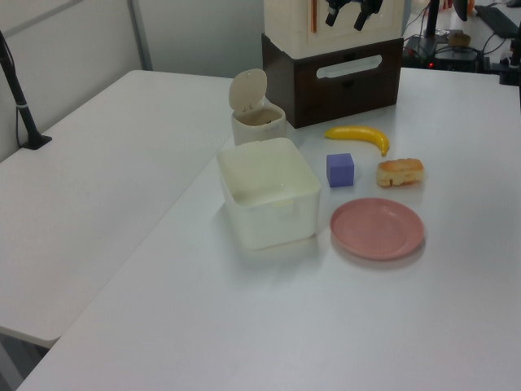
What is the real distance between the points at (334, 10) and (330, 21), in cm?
2.6
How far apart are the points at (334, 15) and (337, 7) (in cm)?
1.9
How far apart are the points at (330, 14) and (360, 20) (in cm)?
10.0
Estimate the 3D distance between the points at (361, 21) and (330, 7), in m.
0.10
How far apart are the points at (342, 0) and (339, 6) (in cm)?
1.4
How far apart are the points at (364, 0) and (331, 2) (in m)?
0.09
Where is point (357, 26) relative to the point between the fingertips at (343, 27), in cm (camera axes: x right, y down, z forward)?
3.6, -0.9, 2.2
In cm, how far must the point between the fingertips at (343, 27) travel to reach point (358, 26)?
4.4
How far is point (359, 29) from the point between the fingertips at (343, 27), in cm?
4.4
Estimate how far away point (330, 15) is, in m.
1.09
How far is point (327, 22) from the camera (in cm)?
110.7
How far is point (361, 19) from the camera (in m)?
1.15
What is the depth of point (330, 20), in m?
1.10
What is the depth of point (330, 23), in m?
1.11
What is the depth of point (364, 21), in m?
1.15
